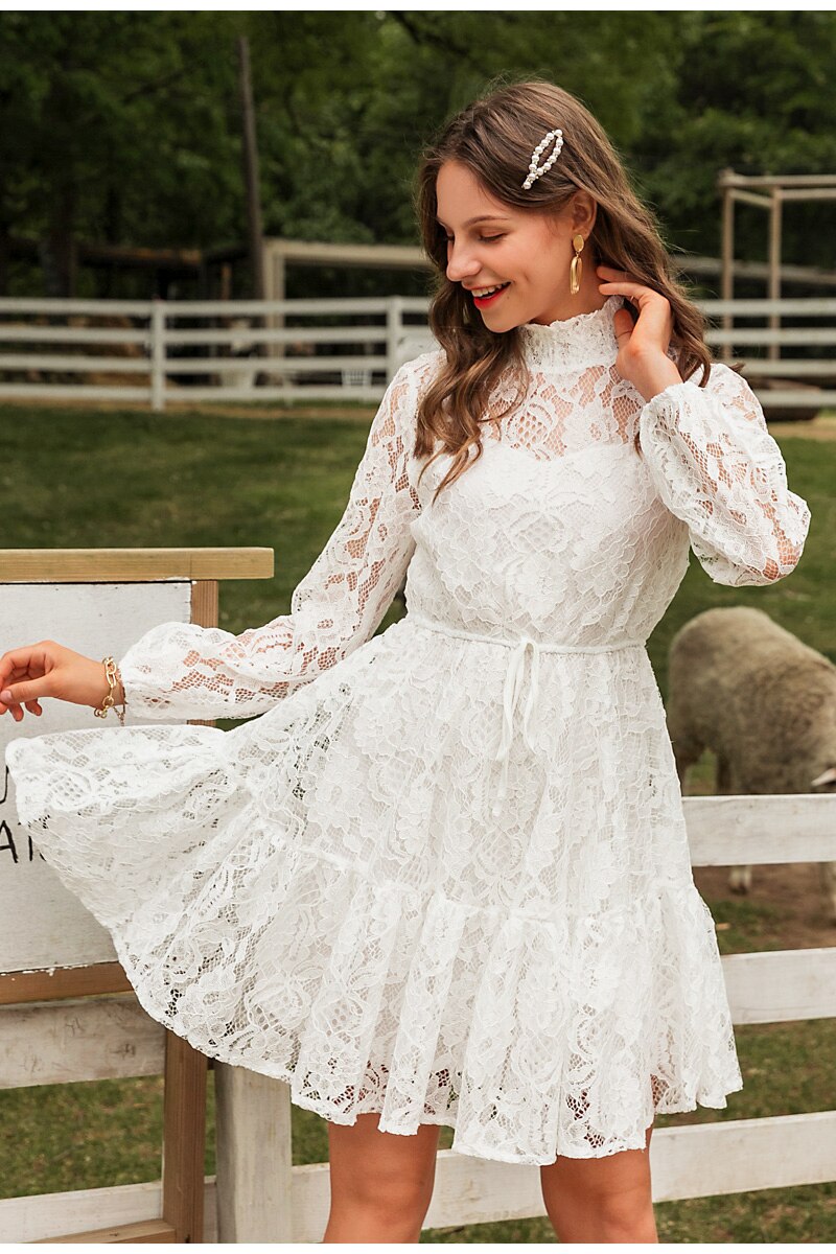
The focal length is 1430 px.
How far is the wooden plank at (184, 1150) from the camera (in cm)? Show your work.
Endpoints: (187, 1044), (181, 1242)
Actual span ≈ 34.2 cm
Span in pixels = √((187 - 181)² + (1242 - 1044)²) = 198 px
Depth = focal length · actual span / span in pixels = 1430 · 34.2 / 198 = 247.0 cm
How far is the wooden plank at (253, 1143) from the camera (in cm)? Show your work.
Endpoints: (253, 1073), (254, 1243)
Actual span ≈ 29.4 cm
Span in pixels = √((254 - 253)² + (1243 - 1073)²) = 170 px
Depth = focal length · actual span / span in pixels = 1430 · 29.4 / 170 = 247.3 cm
